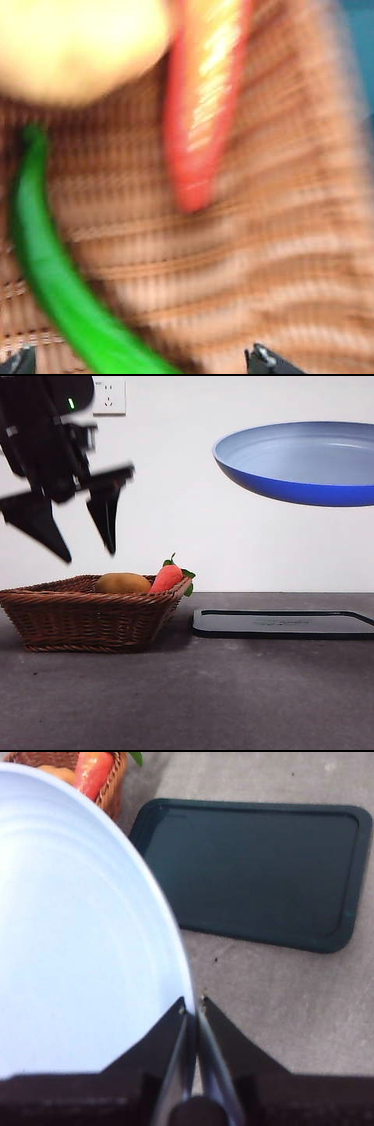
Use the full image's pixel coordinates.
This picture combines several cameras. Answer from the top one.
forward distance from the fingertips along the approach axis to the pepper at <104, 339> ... 59 mm
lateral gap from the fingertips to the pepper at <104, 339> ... left: 16 mm
